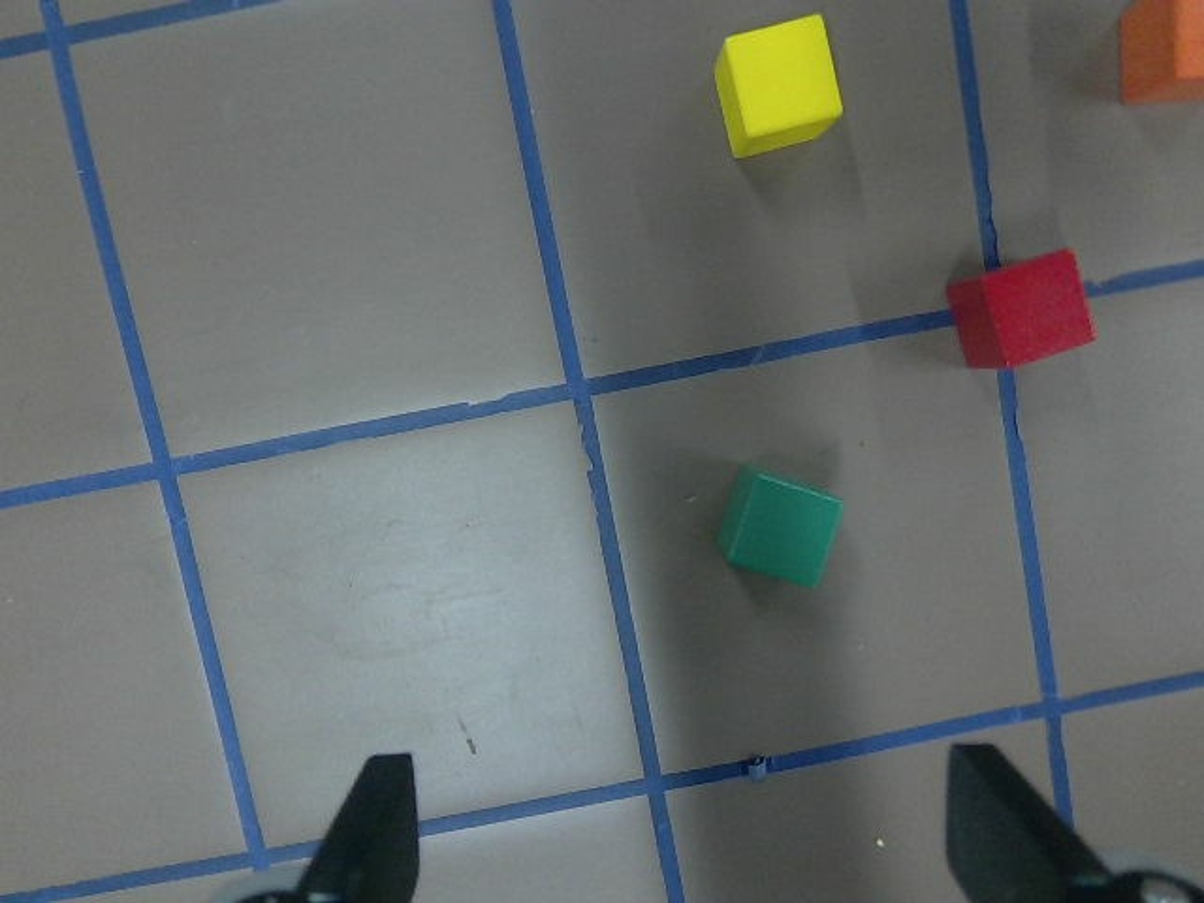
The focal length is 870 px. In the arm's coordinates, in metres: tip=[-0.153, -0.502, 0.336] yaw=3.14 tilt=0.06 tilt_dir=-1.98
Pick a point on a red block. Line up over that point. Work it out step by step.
Red block: pixel (1018, 315)
Spot straight below the gripper: (621, 519)
Error right in the image: about 0.201 m
Error up in the image: about 0.106 m
Image right, in the arm's axes = (cos(yaw), sin(yaw)) = (cos(3.14), sin(3.14)) = (-1.000, 0.002)
Image up, in the arm's axes = (-sin(yaw), cos(yaw)) = (-0.002, -1.000)
Move = error right * image right + error up * image up = 0.201 * (-1.000, 0.002) + 0.106 * (-0.002, -1.000) = (-0.201, -0.106) m
Target = tip + move = (-0.153, -0.502) + (-0.201, -0.106) = (-0.354, -0.608) m
Length of the move = sqrt((-0.201)^2 + (-0.106)^2) = 0.227 m
Lined up to begin with (within 0.02 m)? 0.227 >= 0.02, so no
